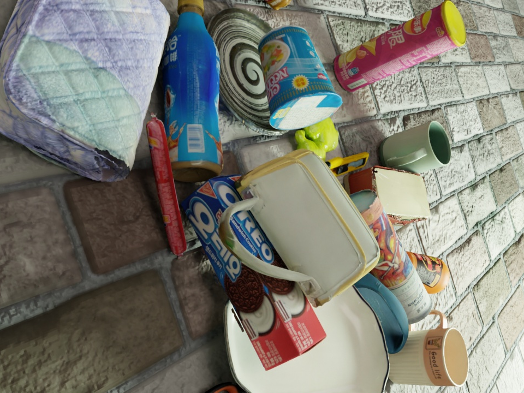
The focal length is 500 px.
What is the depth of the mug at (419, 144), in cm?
88.8
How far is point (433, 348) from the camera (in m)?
0.737
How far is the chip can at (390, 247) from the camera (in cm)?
75.9
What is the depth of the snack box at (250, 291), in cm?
54.0
